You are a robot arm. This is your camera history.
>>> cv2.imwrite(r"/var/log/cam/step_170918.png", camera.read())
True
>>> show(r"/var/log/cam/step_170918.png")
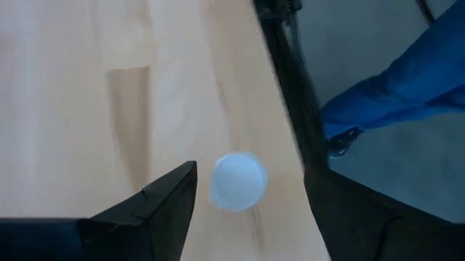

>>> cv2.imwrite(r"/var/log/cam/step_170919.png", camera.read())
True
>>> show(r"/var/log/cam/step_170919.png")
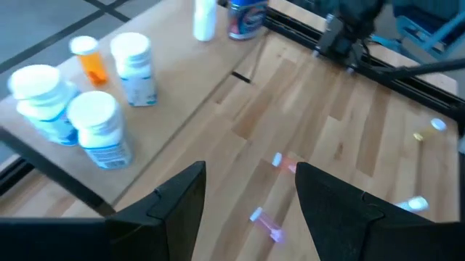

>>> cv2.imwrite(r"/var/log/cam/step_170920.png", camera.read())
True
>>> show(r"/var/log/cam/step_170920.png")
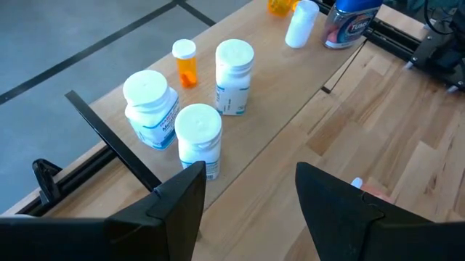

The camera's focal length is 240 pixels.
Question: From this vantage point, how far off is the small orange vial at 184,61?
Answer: 10.9 in

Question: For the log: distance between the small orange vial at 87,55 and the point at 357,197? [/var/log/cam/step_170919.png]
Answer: 12.5 in

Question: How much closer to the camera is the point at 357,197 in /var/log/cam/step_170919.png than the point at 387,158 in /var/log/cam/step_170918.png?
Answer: 39.8 in

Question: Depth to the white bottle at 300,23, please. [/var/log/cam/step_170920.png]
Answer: 13.0 in

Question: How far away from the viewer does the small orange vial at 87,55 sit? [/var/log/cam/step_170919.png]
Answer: 11.0 in

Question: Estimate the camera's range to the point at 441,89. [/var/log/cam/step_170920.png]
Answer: 21.6 in

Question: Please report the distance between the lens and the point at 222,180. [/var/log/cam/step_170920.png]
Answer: 10.2 in

